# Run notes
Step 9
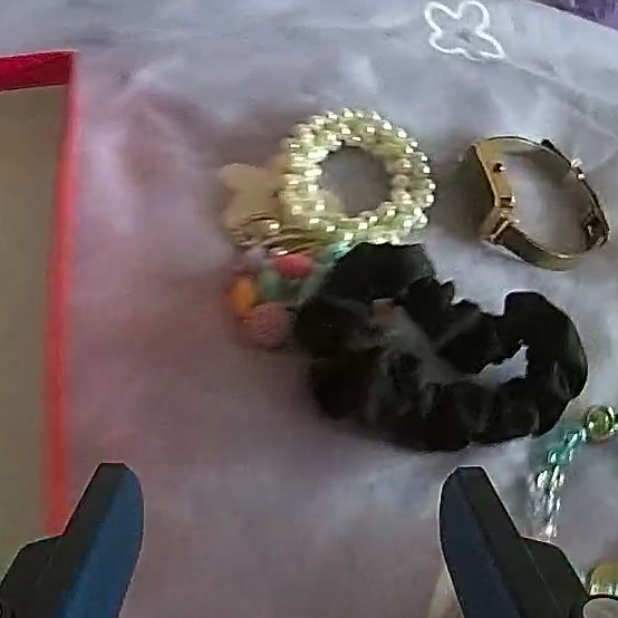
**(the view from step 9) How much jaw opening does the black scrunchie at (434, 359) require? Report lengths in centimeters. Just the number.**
4.7

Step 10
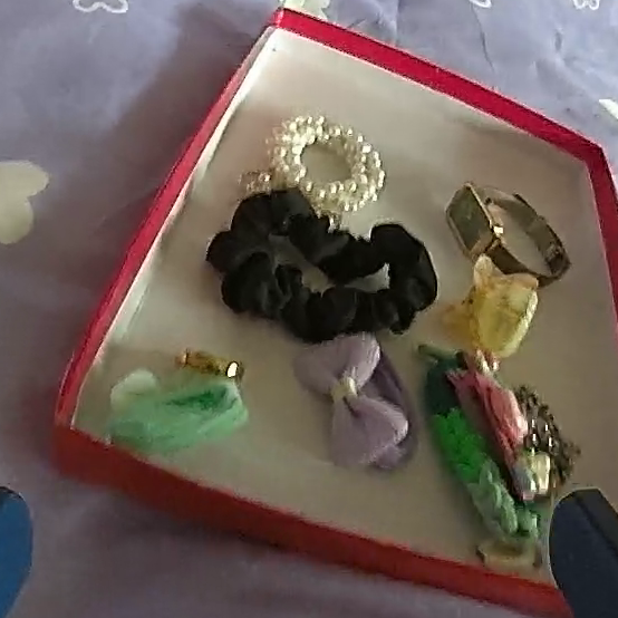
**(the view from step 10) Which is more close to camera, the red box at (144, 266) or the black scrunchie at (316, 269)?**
red box

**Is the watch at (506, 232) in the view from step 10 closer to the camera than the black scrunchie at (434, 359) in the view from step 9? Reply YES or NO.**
NO.

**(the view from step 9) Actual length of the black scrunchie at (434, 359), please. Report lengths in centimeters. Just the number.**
8.4

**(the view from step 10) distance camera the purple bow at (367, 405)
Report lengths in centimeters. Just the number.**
22.2

